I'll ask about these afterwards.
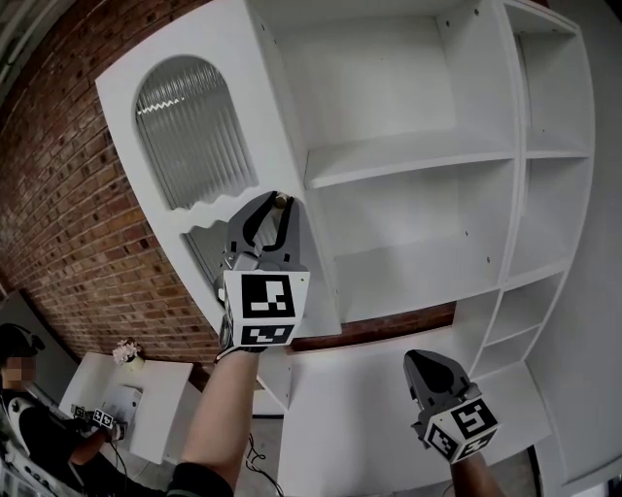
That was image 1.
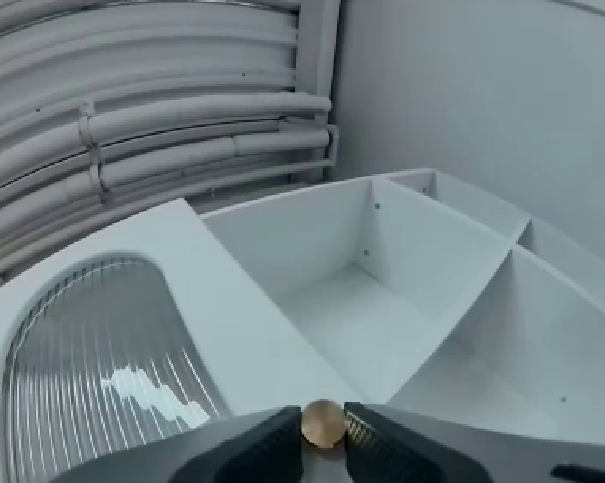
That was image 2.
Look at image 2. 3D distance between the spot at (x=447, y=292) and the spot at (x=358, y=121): 107.3 centimeters.
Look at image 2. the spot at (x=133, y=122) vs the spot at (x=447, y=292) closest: The spot at (x=447, y=292).
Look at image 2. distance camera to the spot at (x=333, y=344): 42.1 centimeters.
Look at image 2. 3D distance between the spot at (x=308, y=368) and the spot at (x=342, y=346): 32.9 centimeters.
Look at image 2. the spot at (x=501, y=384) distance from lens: 33.4 centimeters.
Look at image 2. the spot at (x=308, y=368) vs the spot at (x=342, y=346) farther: The spot at (x=342, y=346).
